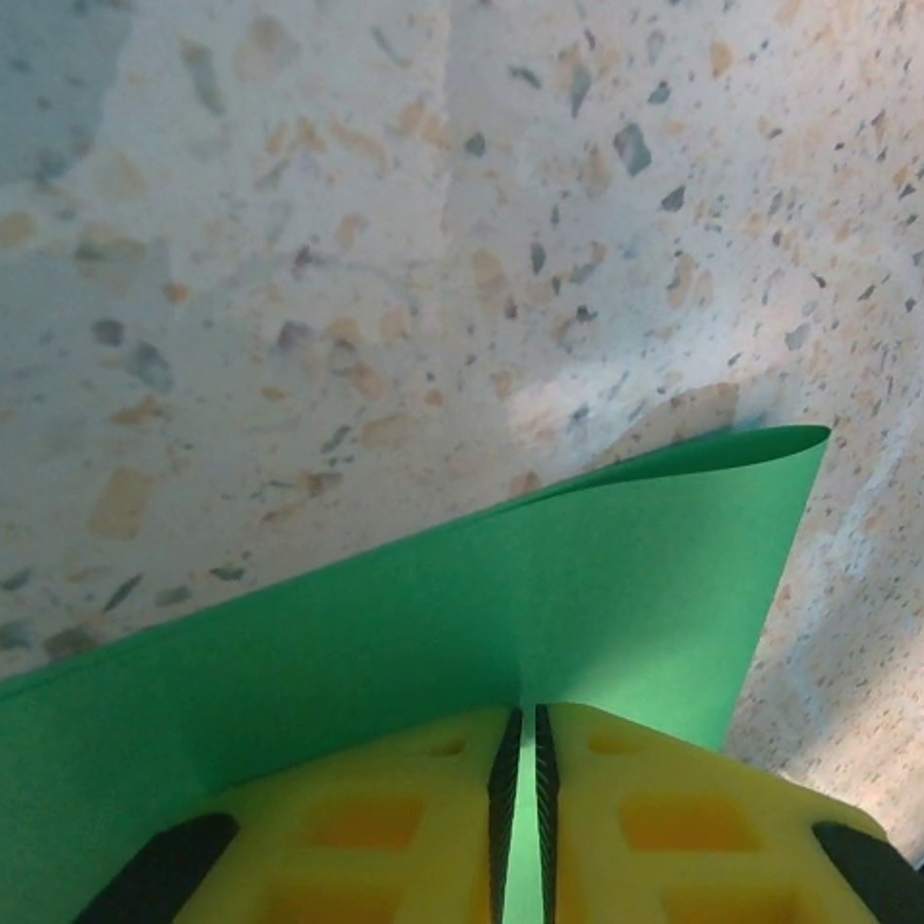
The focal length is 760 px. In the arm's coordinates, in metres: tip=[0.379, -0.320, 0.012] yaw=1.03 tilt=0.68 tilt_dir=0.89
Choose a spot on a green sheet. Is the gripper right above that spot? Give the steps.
Green sheet: pixel (613, 590)
Spot straight below the gripper: (522, 735)
Offset right in the image ≈ 0.014 m
Offset up in the image ≈ 0.018 m
Image right, in the arm's axes = (cos(yaw), sin(yaw)) = (cos(1.03), sin(1.03)) = (0.515, 0.857)
Image up, in the arm's axes = (-sin(yaw), cos(yaw)) = (-0.857, 0.515)
Move = offset right · image right + offset up · image up = 0.014 · (0.515, 0.857) + 0.018 · (-0.857, 0.515) = (-0.008, 0.021) m
Target = tip + move = (0.379, -0.320) + (-0.008, 0.021) = (0.371, -0.299) m
Distance to move = √((-0.008)² + 0.021²) = 0.022 m
Lined up (within 0.02 m)? 0.022 ≥ 0.02, so no
